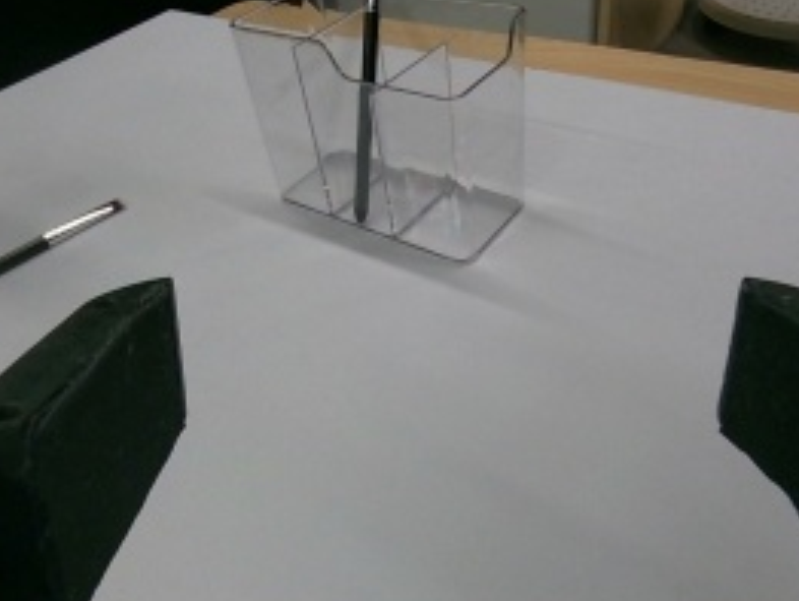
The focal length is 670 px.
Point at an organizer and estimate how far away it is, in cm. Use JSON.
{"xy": [449, 108], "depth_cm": 25.9}
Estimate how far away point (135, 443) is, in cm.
8.0
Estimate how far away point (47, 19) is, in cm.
133.5
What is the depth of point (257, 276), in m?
0.327
